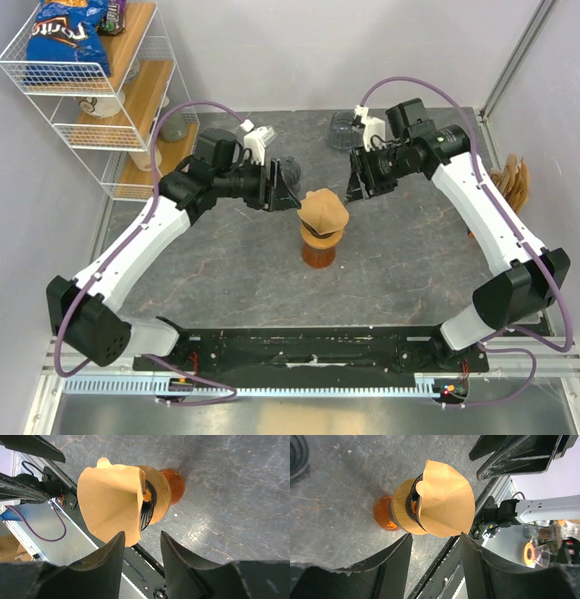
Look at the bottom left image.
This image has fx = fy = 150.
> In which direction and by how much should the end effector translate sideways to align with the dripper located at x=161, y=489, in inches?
right: 1.1 in
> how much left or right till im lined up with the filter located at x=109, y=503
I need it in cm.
left: 4.9 cm
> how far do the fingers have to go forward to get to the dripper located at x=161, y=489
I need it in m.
about 0.095 m
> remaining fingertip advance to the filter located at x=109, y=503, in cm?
about 7.4 cm
